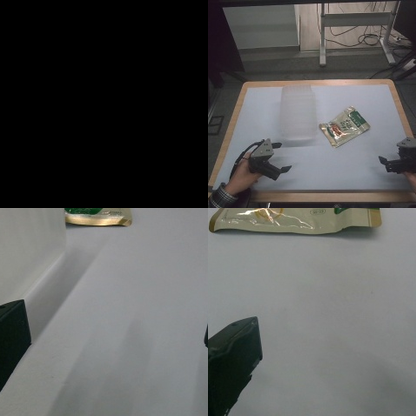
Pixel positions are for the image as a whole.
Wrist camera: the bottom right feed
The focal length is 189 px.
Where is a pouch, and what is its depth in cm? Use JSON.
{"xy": [296, 218], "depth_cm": 19.9}
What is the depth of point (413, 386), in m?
0.13
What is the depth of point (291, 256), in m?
0.18
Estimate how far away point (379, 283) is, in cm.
16.8
